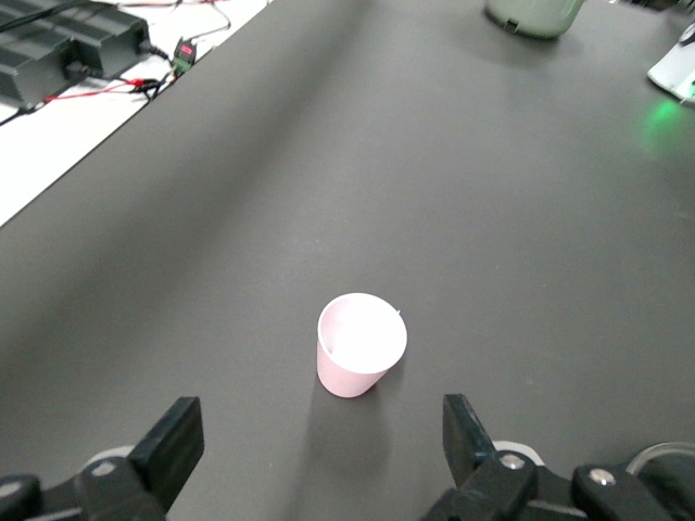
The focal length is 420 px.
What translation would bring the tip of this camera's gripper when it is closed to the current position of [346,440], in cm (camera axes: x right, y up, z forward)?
(0.7, -9.3, 20.7)

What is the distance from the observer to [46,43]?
0.561 metres

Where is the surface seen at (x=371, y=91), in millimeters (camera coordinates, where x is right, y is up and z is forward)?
(37, 309, 747)

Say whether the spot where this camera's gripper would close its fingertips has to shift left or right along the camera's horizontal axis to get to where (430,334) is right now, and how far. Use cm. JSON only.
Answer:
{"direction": "right", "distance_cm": 9.7}

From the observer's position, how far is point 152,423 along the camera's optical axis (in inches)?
13.75

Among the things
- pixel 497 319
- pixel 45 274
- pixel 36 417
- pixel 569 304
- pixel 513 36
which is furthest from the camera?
pixel 513 36

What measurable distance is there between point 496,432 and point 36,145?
62.2cm

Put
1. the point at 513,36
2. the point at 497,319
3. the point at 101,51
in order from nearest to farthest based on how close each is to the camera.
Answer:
the point at 497,319, the point at 101,51, the point at 513,36

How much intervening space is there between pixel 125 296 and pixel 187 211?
5.10 inches

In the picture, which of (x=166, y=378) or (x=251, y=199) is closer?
(x=166, y=378)

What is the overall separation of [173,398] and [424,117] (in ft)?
1.946

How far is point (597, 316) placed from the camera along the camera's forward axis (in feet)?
1.707

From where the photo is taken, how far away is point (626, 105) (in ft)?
3.040

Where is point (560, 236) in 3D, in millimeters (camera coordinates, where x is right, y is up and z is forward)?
(303, 42, 604)

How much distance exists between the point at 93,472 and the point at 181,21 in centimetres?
87.8

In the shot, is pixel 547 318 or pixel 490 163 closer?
pixel 547 318

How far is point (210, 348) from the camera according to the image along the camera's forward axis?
1.310 ft

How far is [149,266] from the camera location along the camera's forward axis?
1.446 ft

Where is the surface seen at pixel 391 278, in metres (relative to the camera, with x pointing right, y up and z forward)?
(0.047, -0.016, 0.495)

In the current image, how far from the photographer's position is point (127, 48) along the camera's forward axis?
0.636 metres

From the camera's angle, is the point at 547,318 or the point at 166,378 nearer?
the point at 166,378

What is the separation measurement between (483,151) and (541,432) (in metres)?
0.459

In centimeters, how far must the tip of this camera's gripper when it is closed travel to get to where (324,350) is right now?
17.2

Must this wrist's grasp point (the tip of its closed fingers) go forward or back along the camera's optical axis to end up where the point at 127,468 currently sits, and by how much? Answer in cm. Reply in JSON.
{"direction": "back", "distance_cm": 5.4}

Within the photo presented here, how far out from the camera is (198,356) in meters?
0.392

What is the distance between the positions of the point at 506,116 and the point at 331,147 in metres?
0.375

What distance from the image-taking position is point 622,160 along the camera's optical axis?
0.776 metres
